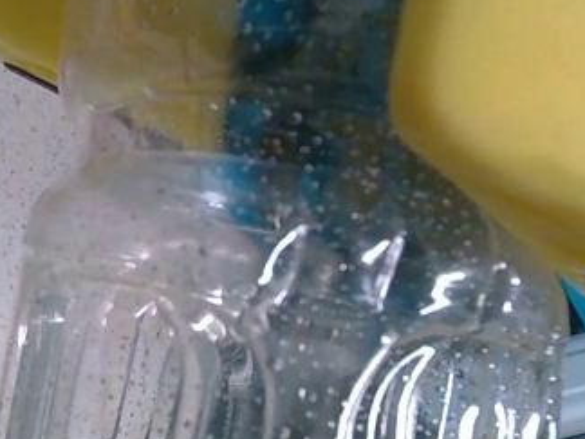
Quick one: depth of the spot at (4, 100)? Looks like 0.479 metres.
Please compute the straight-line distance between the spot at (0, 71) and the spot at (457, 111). 0.510 metres or so.
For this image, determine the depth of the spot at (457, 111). Around 0.040 metres.
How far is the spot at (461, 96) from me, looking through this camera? The spot at (461, 96) sits about 0.040 metres away.
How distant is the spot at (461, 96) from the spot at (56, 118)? It comes to 0.523 metres.
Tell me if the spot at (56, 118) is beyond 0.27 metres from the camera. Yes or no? Yes.
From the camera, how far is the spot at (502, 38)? I'd estimate 0.039 metres.
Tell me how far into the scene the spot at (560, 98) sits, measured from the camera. Estimated at 0.040 metres.
